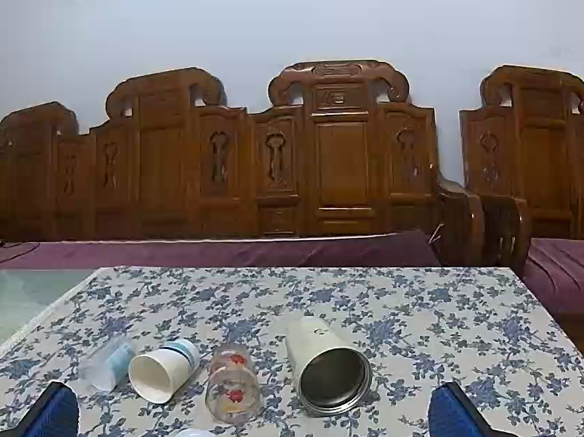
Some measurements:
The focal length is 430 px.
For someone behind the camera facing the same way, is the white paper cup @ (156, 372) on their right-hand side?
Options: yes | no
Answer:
no
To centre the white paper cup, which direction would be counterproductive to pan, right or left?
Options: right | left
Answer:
right
